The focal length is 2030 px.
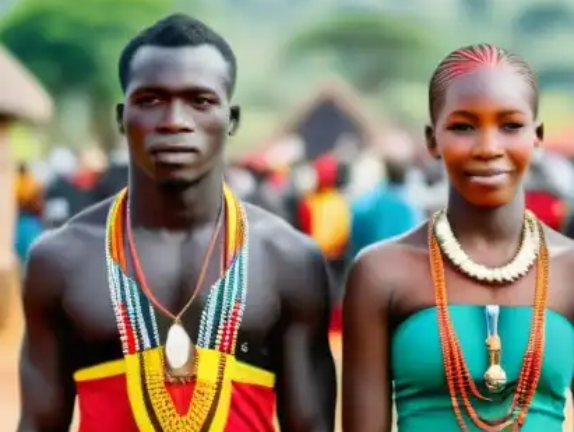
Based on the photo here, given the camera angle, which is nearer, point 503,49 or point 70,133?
point 503,49

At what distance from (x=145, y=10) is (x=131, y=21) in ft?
2.81

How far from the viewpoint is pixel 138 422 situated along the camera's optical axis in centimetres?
367

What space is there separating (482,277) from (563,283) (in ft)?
0.49

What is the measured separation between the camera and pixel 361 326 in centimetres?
363

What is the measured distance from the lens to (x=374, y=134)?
140 ft

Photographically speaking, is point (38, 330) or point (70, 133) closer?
point (38, 330)

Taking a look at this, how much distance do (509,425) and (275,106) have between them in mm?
75960

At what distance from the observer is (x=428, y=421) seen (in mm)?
3616

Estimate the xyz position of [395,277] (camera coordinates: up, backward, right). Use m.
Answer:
(-0.11, -3.64, 0.20)

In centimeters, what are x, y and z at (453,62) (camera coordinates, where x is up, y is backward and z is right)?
(28, -368, 30)

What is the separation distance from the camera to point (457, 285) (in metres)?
3.64

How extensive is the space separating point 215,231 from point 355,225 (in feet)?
39.4

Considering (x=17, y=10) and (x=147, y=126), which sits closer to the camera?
(x=147, y=126)

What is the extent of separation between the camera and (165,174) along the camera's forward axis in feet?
12.0

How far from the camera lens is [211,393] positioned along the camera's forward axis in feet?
12.0

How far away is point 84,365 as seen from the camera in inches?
147

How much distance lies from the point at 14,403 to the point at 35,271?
12.2 metres

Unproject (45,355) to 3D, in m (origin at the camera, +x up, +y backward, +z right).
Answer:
(-0.25, -3.75, -0.44)

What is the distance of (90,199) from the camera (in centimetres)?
1914

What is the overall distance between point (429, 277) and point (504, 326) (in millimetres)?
162
